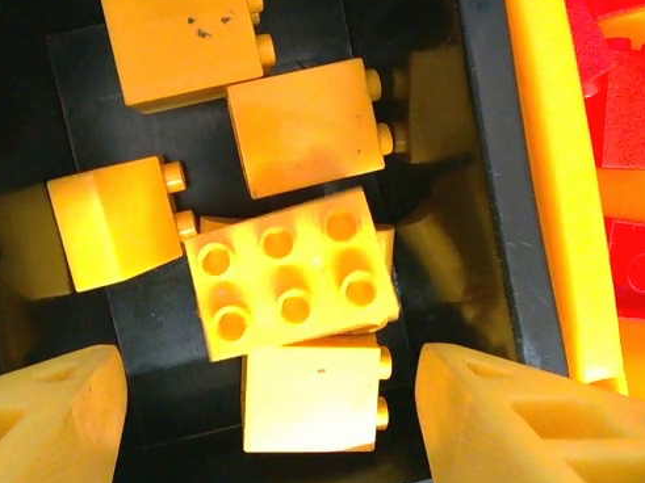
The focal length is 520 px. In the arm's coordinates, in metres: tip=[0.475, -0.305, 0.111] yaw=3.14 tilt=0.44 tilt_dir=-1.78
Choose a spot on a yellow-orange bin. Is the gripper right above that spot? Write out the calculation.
Yellow-orange bin: at (557, 129)
Going straight down, the gripper lands at: (255, 313)
Gap right in the picture ≈ 0.057 m
Gap up in the picture ≈ 0.044 m
Picture right, in the arm's axes = (cos(yaw), sin(yaw)) = (cos(3.14), sin(3.14)) = (-1.000, 0.002)
Picture up, in the arm's axes = (-sin(yaw), cos(yaw)) = (-0.002, -1.000)
Move = gap right · picture right + gap up · picture up = 0.057 · (-1.000, 0.002) + 0.044 · (-0.002, -1.000) = (-0.057, -0.044) m
Goal = tip + move = (0.475, -0.305) + (-0.057, -0.044) = (0.418, -0.349) m
Length of the move = √((-0.057)² + (-0.044)²) = 0.072 m
Lined up (within 0.02 m)? 0.072 ≥ 0.02, so no
